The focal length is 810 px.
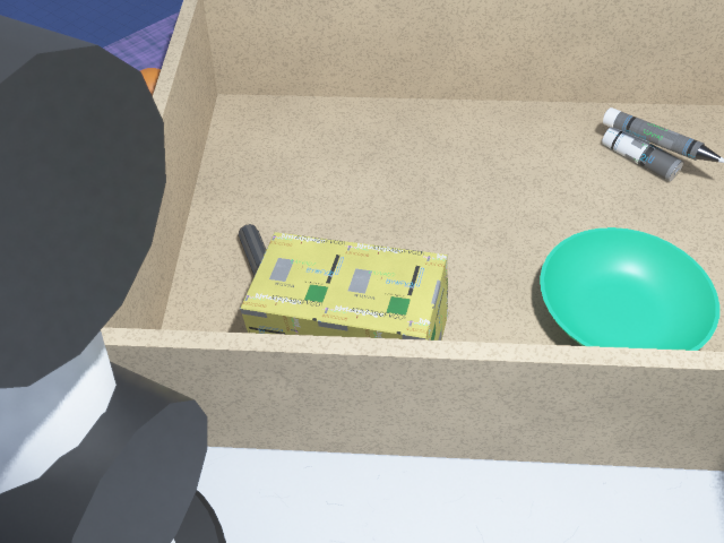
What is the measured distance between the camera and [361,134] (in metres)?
0.767

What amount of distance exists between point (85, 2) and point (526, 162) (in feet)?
7.463

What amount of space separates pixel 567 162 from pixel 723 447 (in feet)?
1.005

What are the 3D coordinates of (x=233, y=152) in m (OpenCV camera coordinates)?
(-0.120, -0.111, 0.749)

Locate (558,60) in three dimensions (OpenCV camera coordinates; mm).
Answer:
(183, -198, 764)

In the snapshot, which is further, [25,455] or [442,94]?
[442,94]

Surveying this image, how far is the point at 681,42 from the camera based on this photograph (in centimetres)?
74.6

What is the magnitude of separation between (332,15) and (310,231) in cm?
20.5

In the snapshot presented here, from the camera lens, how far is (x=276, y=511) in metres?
0.528

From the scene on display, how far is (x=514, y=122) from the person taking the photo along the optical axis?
77.9cm

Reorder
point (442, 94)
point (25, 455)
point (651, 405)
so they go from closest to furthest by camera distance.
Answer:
point (25, 455) < point (651, 405) < point (442, 94)

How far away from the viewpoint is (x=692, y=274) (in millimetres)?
627

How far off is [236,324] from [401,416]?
0.170 meters

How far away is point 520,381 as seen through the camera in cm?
47.8

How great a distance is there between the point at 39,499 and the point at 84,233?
124 mm

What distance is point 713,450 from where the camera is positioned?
532 mm

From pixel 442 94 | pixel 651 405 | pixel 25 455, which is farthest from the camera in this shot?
pixel 442 94

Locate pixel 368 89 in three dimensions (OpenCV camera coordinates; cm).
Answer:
(0.6, -17.9, 79.6)

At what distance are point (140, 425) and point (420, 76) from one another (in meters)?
0.546

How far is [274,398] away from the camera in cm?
50.4

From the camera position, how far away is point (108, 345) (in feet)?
1.529
